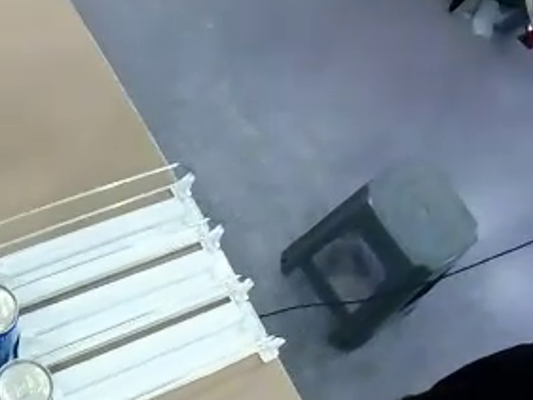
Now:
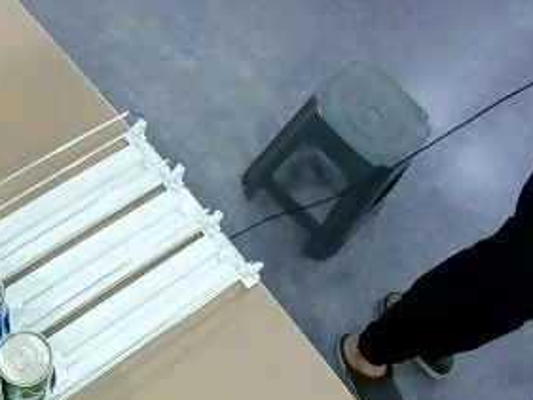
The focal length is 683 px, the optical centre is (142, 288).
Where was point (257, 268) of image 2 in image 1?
[277, 343]
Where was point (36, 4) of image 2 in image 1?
[112, 45]
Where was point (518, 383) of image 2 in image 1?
out of view
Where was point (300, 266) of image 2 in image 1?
[322, 352]
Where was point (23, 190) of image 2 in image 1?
[60, 222]
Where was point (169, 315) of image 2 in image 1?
[180, 375]
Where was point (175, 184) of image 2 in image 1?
[211, 245]
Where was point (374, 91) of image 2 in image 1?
[428, 191]
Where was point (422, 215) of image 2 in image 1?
[453, 322]
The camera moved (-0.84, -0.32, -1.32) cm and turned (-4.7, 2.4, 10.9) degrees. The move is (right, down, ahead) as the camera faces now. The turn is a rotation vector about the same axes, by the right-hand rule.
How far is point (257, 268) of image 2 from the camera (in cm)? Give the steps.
Same point in image 1: (277, 343)
Lens distortion: small
Without the rotation = (277, 343) rotated by (4.7, -2.4, -10.9) degrees = (250, 263)
Disparity in x = 250 − 257 = -7 px, too small to triangulate
Depth by eye ≈ 80.6 cm
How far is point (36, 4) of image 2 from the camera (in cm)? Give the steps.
Same point in image 1: (112, 45)
Lens distortion: too large to triangulate
Depth by eye ≈ 199.9 cm
